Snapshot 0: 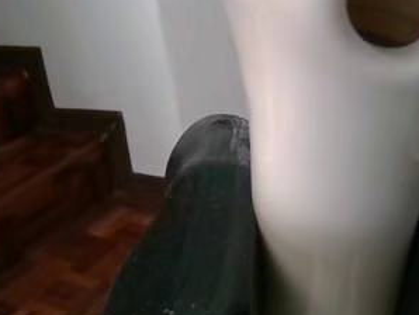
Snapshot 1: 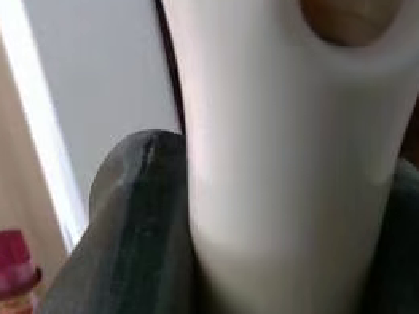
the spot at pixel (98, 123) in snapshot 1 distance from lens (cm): 77.5
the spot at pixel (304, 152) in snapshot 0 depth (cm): 5.9
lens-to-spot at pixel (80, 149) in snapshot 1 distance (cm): 77.7
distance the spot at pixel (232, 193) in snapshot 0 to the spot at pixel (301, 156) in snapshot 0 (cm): 1.2
